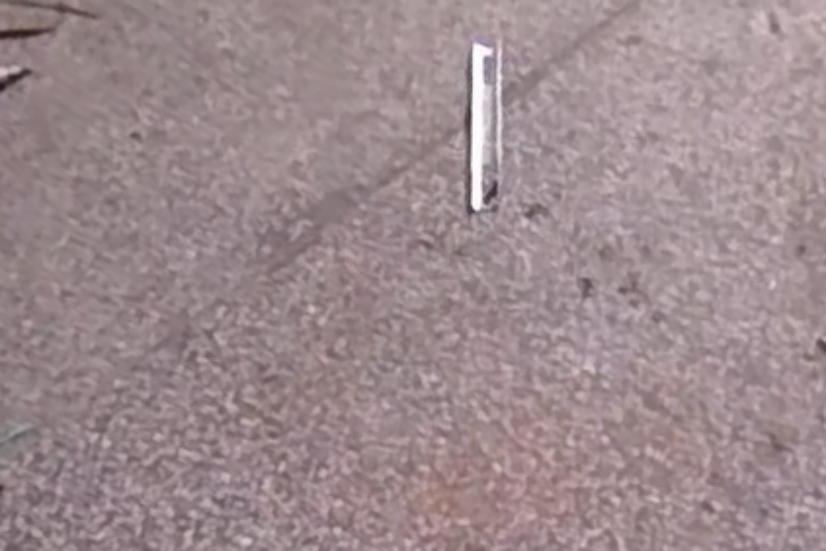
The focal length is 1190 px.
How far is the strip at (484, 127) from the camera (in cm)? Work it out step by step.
Opposite edges: (484, 43), (483, 212)
Physical span ≈ 12.7 cm
Span in the image = √((484 - 483)² + (212 - 43)²) = 169 px
Distance from the camera = focal length × physical span / span in the image = 1190 × 12.7 / 169 = 89.4 cm
